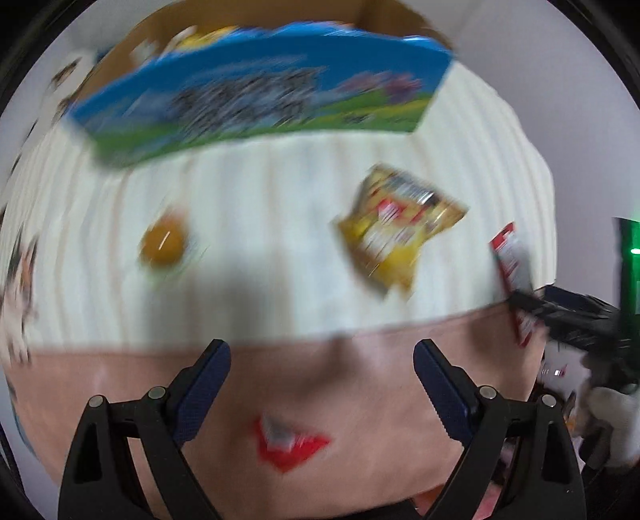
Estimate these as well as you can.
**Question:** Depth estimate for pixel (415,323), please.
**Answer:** 8.2 inches

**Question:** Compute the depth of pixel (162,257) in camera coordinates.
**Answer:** 7.1 inches

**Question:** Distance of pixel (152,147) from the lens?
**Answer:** 7.2 inches

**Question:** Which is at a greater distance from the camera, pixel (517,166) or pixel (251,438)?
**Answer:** Pixel (517,166)

